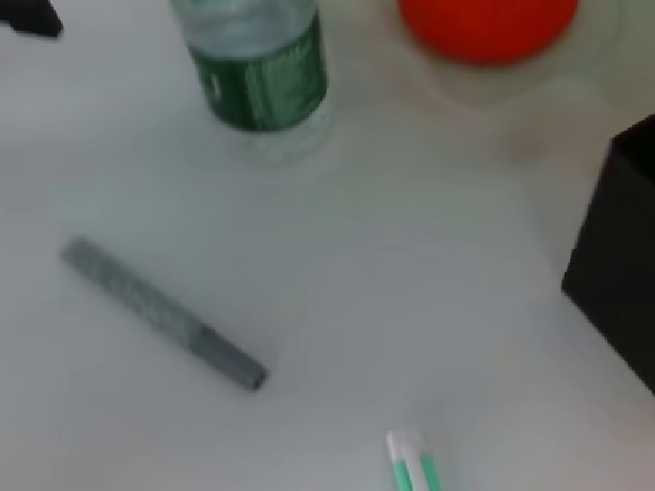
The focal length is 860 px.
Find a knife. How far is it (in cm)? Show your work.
Pixel: (163, 313)
Endpoints: (154, 328), (174, 300)
Apparent size = sqrt((174 - 154)^2 + (328 - 300)^2) = 34 px
Actual size ≈ 1.4 cm
Distance = focal length * actual size / apparent size = 860 * 1.4 / 34 = 35.4 cm
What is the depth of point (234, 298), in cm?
38.1
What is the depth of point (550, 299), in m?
0.365
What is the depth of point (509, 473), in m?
0.333
